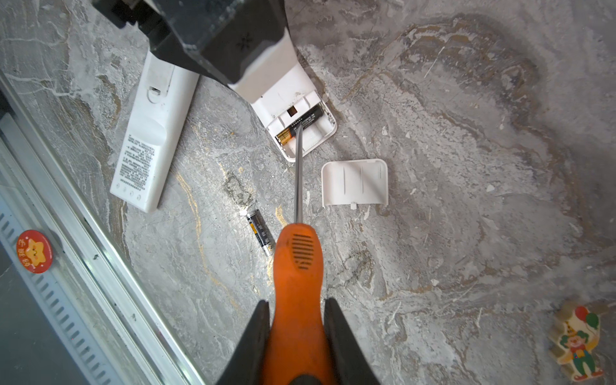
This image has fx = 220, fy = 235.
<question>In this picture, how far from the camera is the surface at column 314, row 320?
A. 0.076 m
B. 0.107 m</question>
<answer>A</answer>
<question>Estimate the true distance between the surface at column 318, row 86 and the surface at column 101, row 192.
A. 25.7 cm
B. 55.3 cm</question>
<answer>A</answer>
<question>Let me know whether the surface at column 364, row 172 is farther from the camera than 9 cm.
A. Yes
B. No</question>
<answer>A</answer>
